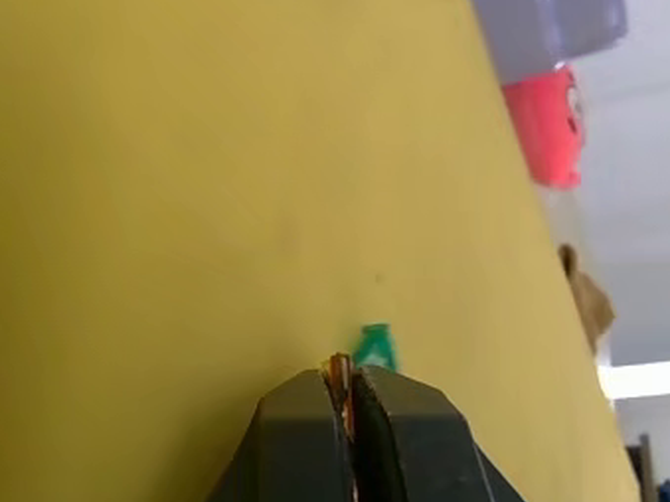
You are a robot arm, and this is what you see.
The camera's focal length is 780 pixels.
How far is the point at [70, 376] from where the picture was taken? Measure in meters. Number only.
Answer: 0.075
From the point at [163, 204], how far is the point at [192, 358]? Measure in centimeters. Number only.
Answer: 2.0
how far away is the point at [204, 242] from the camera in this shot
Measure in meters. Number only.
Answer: 0.104
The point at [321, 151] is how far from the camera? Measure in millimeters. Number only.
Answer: 149
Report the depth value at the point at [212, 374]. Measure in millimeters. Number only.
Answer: 98
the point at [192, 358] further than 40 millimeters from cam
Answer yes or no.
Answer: Yes.
